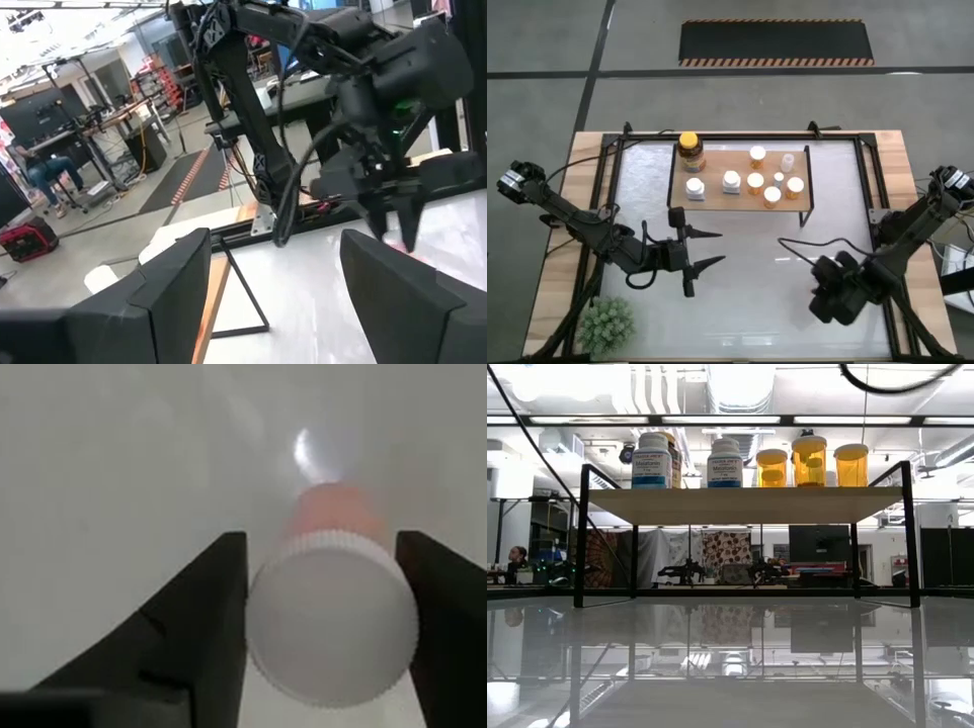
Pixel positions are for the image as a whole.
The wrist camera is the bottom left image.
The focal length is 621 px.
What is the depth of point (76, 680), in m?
0.060
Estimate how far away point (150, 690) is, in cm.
5.7
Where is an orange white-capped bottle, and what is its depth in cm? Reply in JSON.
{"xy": [332, 621], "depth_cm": 8.4}
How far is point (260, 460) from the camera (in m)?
0.208
